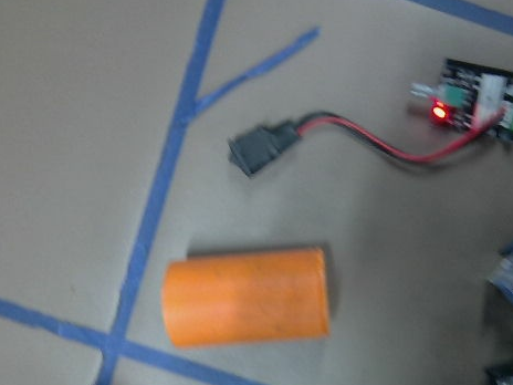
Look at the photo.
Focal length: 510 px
The actual length of the orange cylinder at <255, 295> is close to 0.079 metres.
From the image, the width of the black connector at <258, 146> is estimated at 0.019 metres.
The maximum extent of the black connector at <258, 146> is roughly 0.039 metres.
